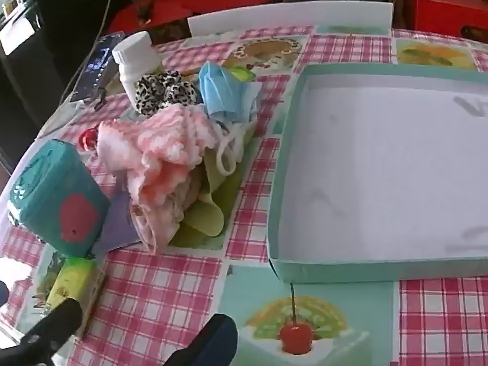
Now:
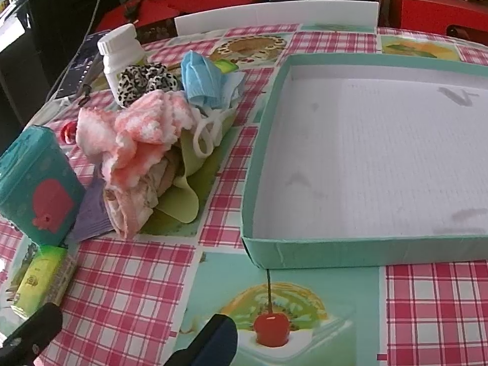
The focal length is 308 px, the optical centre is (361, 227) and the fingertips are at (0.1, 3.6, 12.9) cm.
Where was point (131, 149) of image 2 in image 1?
[156, 169]
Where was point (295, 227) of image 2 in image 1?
[316, 245]
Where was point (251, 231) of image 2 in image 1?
[276, 250]
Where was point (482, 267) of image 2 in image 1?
out of view
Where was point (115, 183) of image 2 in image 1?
[144, 202]
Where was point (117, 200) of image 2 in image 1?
[144, 216]
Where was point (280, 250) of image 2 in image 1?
[304, 268]
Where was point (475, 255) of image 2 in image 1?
[483, 272]
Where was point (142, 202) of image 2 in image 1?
[170, 218]
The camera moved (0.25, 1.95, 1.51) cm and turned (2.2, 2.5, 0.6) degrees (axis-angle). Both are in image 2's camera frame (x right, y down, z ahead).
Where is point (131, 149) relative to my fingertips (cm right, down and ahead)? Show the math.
Match in image 1: (156, 169)
Lens distortion: too large to triangulate
Depth by eye ≈ 15.4 cm
Right of the camera ≈ -15.0 cm
Down from the camera ≈ -5.0 cm
Offset = (right, down, depth) − fingertips = (-15.0, -5.0, 15.4) − (0.1, 3.6, 12.9) = (-15.1, -8.6, 2.5) cm
Would the fingertips close on that exact spot? no
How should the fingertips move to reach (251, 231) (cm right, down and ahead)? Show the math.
Match in image 1: (276, 250)
Lens distortion: small
Without the rotation = (276, 250) rotated by (-2.2, -2.5, -0.6) degrees = (261, 263)
Shift in y = 263 − 231 = 32 px
Pixels from centre = 263 − 227 = 36 px
Depth = (focal length × move down − pixels from centre × move ahead) ÷ shift = (308 × 1.95 − 36 × 1.51) ÷ 32 = (600.6 − 54.36) ÷ 32 = 546.24 ÷ 32 = 17.1 cm
Right of the camera ≈ -6.4 cm
Down from the camera ≈ 0.2 cm
Offset = (right, down, depth) − fingertips = (-6.4, 0.2, 17.1) − (0.1, 3.6, 12.9) = (-6.5, -3.4, 4.2) cm
Would the fingertips close on that exact spot? no
